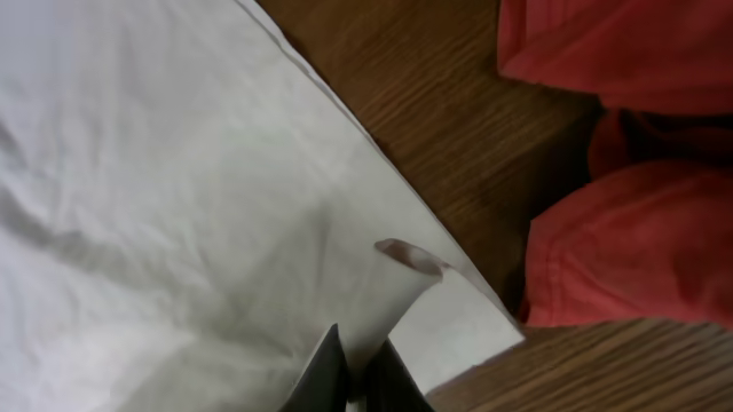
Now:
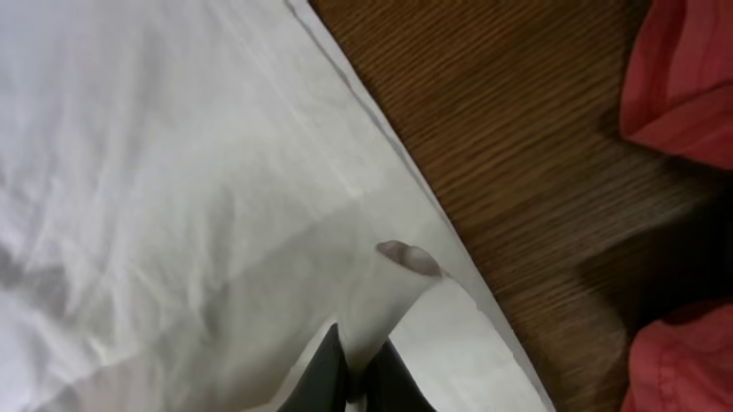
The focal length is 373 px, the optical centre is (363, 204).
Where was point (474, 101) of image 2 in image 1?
[381, 59]
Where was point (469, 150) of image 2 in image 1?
[381, 101]
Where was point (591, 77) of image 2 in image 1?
[471, 28]
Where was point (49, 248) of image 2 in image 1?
[69, 217]
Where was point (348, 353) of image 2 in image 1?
on the gripper
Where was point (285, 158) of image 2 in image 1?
[240, 124]
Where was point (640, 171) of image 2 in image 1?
[519, 102]
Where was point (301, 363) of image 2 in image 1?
[270, 292]
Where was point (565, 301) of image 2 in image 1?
[470, 218]
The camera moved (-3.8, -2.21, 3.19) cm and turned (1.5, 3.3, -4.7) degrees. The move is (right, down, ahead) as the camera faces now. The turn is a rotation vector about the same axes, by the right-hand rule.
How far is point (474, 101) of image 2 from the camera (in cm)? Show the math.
In image 1: (381, 59)
Lens distortion: small
With the camera's turn undone = (381, 59) rotated by (-1.5, -3.3, 4.7) degrees = (371, 71)
Disparity in x = 371 - 474 = -103 px
Pixels from centre = 371 - 363 = 8 px
Depth = (focal length * move right - pixels from centre * move ahead) / disparity = (373 * (-3.8) - 8 * 3.19) / (-103) = (-1417.4 - 25.52) / (-103) = -1442.92 / (-103) = 14.0 cm
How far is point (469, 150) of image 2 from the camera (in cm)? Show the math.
In image 1: (381, 101)
Lens distortion: small
With the camera's turn undone = (381, 101) rotated by (-1.5, -3.3, 4.7) degrees = (367, 113)
Disparity in x = 367 - 469 = -102 px
Pixels from centre = 367 - 363 = 4 px
Depth = (focal length * move right - pixels from centre * move ahead) / disparity = (373 * (-3.8) - 4 * 3.19) / (-102) = (-1417.4 - 12.76) / (-102) = -1430.16 / (-102) = 14.0 cm
